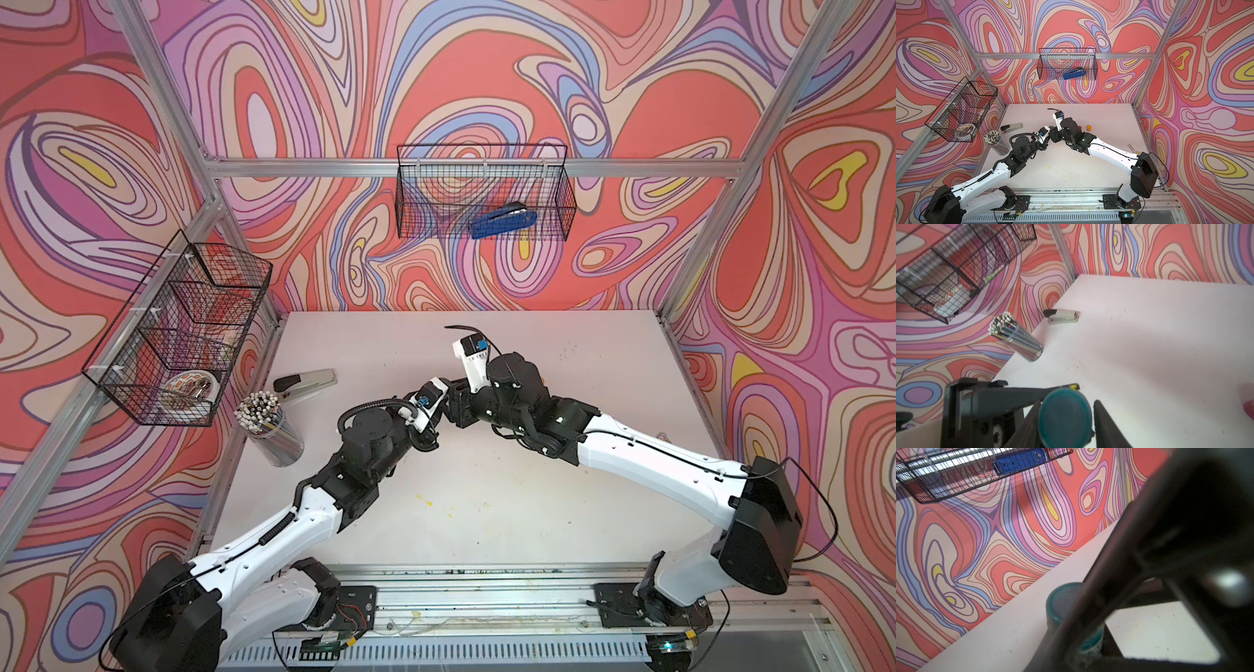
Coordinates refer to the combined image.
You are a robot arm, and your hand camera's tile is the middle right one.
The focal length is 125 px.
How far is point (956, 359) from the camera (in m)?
0.49
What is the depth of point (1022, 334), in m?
0.42
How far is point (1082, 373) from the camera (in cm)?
38.1
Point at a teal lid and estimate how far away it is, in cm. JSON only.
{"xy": [1064, 417], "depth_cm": 7.5}
